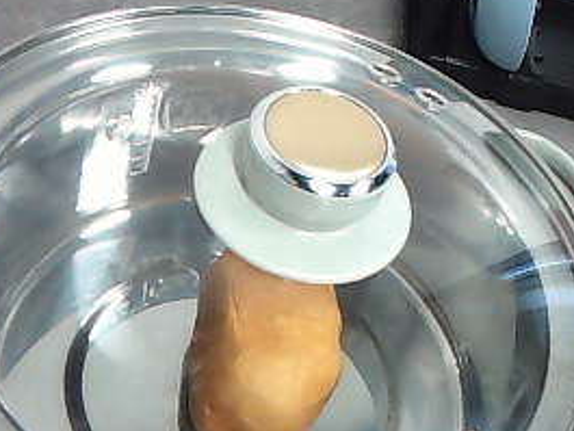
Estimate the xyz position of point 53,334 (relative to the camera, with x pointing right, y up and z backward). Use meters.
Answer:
(-0.092, -0.048, -0.412)

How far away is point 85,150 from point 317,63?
0.323ft

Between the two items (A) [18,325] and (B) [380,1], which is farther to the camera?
(B) [380,1]

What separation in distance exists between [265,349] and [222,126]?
11.4cm

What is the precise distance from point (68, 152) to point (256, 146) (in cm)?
12.2

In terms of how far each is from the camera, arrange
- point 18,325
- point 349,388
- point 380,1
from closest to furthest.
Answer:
point 18,325, point 349,388, point 380,1

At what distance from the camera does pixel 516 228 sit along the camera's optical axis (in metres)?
0.398

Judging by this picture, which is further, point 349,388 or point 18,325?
point 349,388

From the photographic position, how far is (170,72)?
40.8cm

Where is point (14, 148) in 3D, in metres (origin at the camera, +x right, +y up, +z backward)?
(-0.094, 0.023, -0.370)

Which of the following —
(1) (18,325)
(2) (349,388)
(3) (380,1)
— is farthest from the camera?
(3) (380,1)

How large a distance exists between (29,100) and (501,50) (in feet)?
1.061

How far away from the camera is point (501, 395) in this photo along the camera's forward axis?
404mm

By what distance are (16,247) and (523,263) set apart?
0.636 feet

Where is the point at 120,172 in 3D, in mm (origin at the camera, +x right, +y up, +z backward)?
(-66, 17, -417)

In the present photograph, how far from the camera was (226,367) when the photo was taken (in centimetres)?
36.2

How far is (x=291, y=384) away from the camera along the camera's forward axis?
359 mm

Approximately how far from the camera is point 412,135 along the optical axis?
1.347 ft

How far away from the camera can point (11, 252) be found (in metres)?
0.380

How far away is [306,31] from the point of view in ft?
1.366

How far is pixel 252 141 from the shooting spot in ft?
0.981
